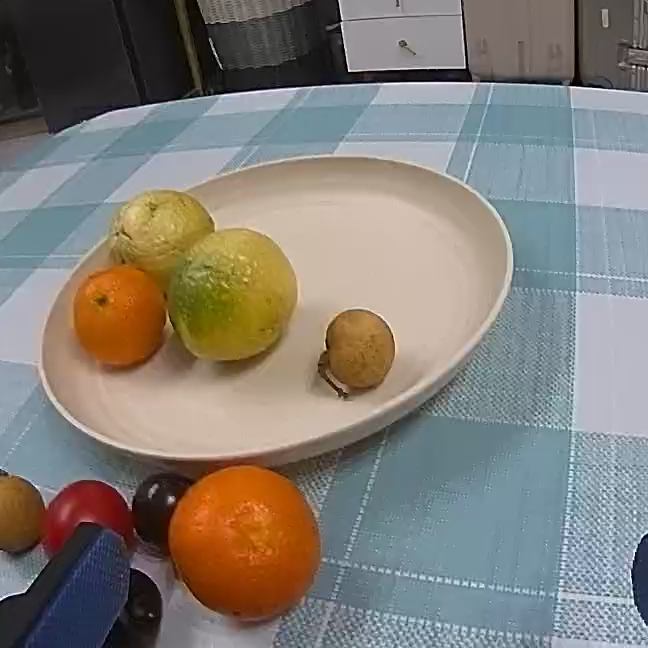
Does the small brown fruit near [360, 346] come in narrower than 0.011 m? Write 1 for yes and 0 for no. 0
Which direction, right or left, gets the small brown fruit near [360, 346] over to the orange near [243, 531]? left
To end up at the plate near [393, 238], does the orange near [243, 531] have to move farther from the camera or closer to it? farther
